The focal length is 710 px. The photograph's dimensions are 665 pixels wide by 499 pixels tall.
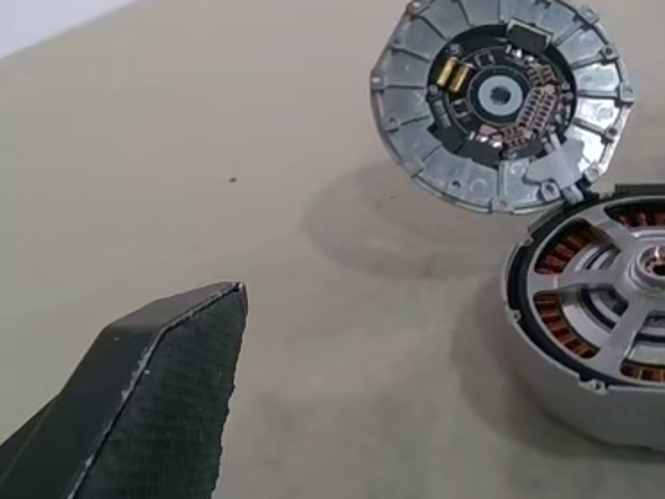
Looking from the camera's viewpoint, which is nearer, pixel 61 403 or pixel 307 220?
pixel 61 403

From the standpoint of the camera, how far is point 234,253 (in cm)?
28.5

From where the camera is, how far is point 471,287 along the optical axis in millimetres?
230

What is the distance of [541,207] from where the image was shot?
237 mm

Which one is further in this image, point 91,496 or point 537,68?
point 537,68

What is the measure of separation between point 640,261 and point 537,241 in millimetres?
32

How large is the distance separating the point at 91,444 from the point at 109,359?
0.50 inches

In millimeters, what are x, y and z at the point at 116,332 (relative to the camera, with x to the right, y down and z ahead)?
(-24, 9, 81)

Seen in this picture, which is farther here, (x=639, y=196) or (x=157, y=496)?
(x=639, y=196)

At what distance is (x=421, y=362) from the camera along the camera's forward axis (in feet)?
0.70

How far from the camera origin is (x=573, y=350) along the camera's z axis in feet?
0.59

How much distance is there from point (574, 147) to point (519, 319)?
68mm

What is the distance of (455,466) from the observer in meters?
0.18

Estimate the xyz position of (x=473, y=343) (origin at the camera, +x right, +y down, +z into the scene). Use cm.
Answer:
(4.4, 2.9, 21.5)

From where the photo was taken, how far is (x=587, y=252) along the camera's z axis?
20.4cm

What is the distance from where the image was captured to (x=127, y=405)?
6.8 cm

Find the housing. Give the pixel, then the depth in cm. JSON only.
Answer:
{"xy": [630, 409], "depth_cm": 16.6}

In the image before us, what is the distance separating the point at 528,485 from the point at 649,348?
47mm
